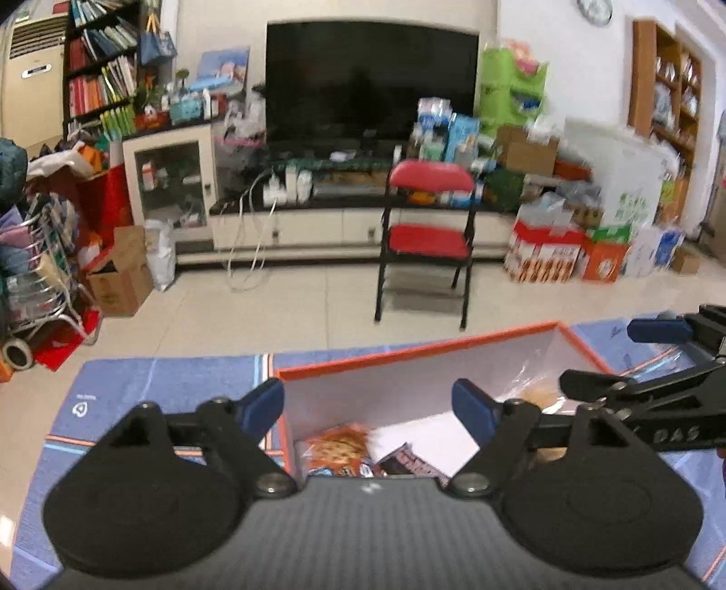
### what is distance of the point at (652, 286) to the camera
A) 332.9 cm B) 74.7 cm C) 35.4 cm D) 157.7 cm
D

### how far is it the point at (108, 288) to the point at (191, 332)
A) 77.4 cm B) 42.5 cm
B

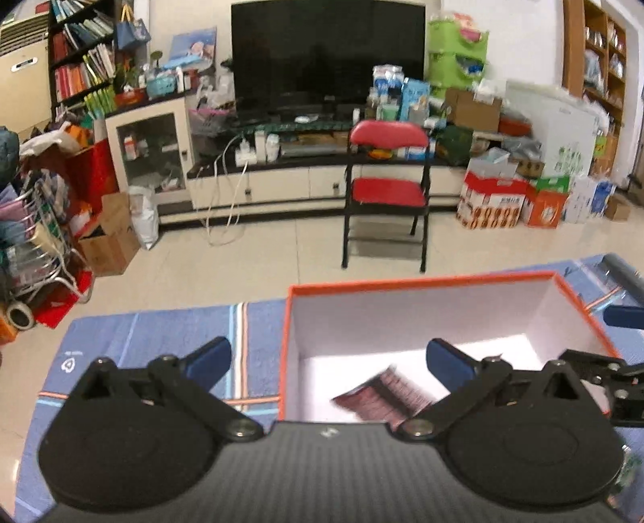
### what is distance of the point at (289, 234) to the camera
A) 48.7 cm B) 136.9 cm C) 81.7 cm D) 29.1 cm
B

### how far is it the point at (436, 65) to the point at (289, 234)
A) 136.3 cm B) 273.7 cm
A

